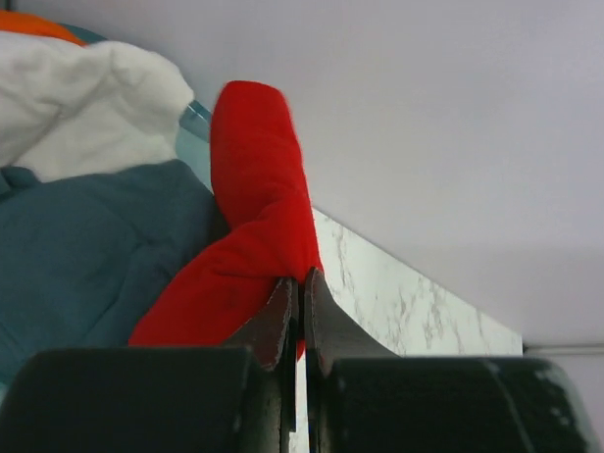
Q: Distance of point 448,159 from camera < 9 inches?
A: No
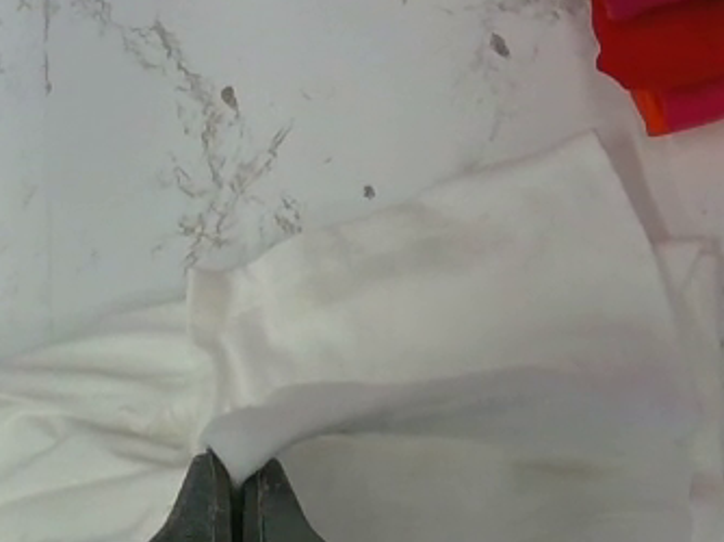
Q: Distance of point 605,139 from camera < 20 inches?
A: Yes
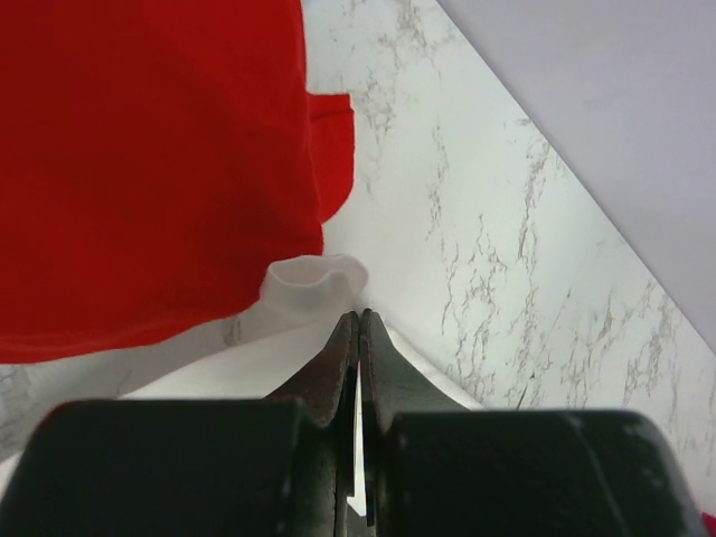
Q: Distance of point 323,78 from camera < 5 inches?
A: No
